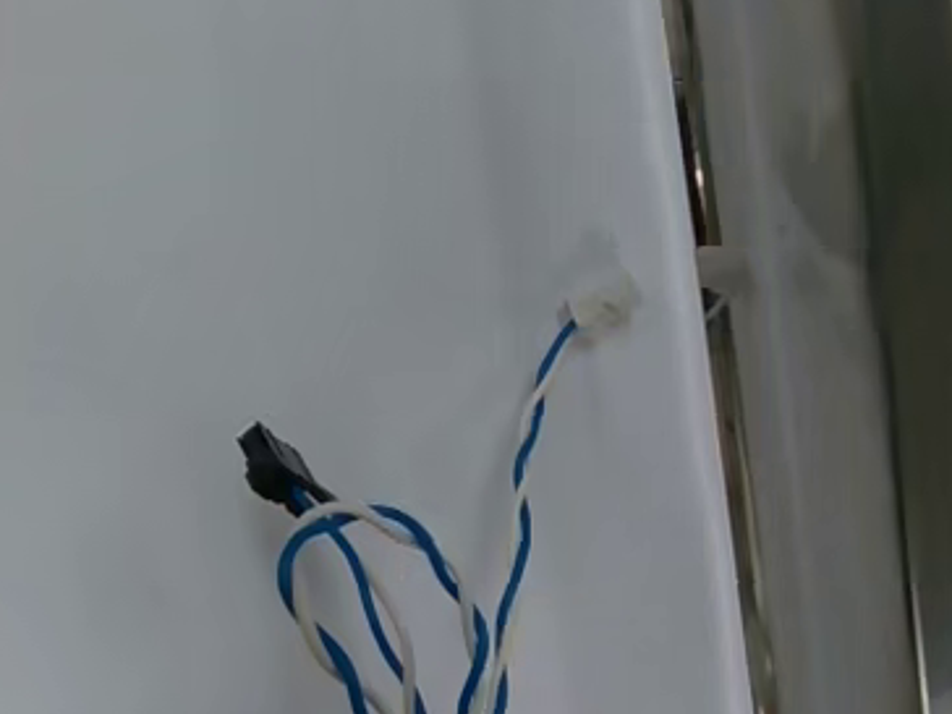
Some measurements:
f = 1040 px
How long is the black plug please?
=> About 0.5 inches.
